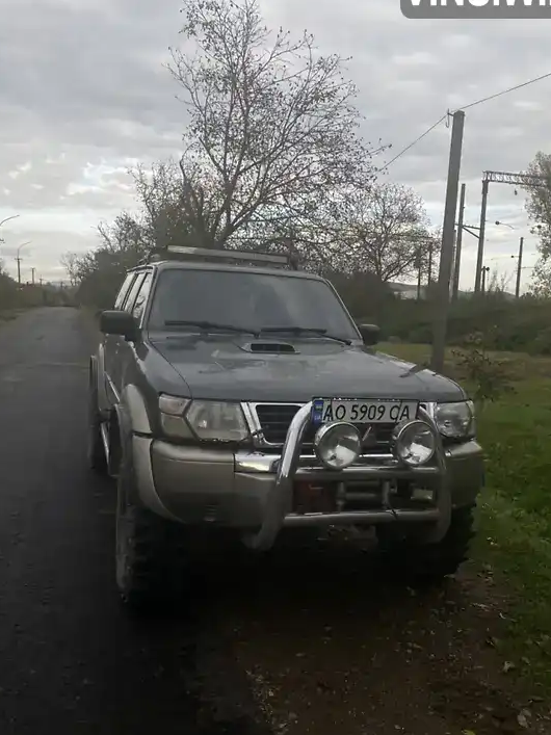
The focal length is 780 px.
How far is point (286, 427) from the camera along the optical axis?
355 cm

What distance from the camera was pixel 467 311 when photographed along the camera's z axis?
32764mm

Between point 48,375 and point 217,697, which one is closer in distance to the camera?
point 217,697

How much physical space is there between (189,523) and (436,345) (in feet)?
26.3

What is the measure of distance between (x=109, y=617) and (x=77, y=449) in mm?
4291

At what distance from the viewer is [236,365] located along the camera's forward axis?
3.94 metres

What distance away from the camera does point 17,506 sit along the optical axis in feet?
18.9

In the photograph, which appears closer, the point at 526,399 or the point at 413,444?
the point at 413,444

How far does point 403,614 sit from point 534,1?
25.2 feet

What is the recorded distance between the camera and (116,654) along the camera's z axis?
11.5 ft

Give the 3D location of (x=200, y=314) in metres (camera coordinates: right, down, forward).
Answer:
(-0.50, -0.36, 5.21)

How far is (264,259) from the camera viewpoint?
6480 mm

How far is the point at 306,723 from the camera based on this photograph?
9.77 feet

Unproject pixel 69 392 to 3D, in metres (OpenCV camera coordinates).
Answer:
(-3.37, 0.41, 12.76)

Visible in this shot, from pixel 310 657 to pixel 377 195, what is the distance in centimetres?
1553

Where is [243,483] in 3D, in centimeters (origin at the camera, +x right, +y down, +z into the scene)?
(-14, 51, 341)

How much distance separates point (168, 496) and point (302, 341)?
1.86 m

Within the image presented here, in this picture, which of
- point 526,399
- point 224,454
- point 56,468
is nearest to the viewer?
point 224,454

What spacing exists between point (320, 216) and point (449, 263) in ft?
24.4

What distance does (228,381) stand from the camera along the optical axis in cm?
360

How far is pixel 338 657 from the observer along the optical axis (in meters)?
3.51

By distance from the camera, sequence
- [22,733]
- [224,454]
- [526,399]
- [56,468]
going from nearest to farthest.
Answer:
[22,733] → [224,454] → [56,468] → [526,399]

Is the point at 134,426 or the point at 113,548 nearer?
the point at 134,426
